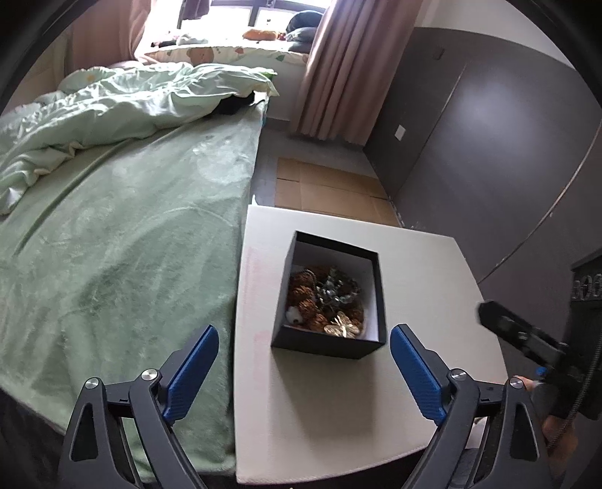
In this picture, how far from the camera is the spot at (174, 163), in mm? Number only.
372
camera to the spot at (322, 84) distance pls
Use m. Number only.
1.159
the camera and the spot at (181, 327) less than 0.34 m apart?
Yep
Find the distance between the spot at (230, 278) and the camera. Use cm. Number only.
26.9
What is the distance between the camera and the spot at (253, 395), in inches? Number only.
7.5
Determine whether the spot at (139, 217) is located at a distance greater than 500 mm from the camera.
Nope
